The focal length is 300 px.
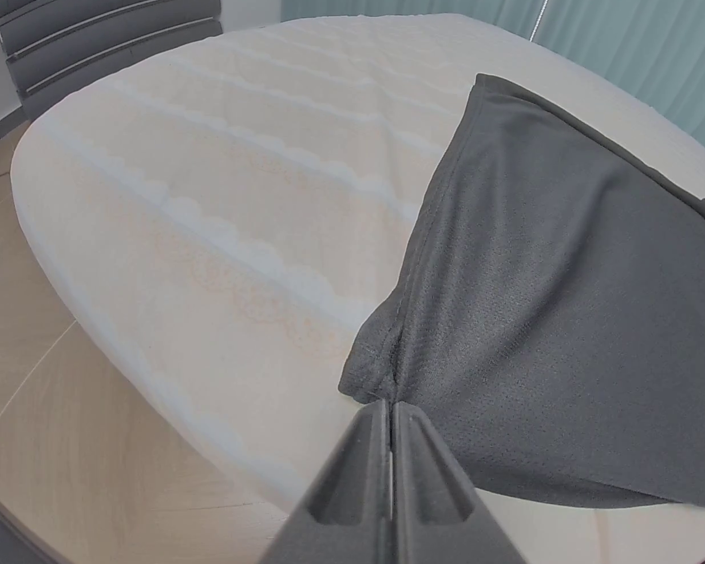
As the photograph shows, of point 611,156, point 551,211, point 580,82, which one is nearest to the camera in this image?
point 551,211

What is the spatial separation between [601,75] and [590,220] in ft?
5.21

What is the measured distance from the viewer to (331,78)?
0.904 ft

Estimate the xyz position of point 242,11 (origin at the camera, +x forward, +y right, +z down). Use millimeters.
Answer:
(1420, -776, -1706)

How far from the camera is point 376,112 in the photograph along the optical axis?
9.22 inches

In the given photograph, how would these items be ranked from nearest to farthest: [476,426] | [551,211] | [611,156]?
[476,426] < [551,211] < [611,156]

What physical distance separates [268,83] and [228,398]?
284 mm

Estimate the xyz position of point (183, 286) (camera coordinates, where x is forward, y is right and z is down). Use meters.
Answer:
(0.135, -0.081, 0.003)

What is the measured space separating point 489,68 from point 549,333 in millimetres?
483

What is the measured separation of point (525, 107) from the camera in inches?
10.23

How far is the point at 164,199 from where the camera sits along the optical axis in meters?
0.16

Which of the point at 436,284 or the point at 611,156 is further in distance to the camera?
the point at 611,156

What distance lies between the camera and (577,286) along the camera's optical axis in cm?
13.8

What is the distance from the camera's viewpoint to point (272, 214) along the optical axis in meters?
0.16

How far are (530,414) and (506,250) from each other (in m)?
0.09

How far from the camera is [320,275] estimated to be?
0.465 ft

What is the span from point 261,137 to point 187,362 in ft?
0.52

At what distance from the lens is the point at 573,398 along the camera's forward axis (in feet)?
0.35

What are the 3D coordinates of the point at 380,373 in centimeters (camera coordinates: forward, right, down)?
(11.0, 1.0, 3.5)

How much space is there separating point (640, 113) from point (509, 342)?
0.94 meters

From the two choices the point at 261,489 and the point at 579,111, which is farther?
the point at 579,111

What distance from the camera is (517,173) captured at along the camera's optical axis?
0.19 m

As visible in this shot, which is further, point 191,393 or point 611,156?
point 611,156
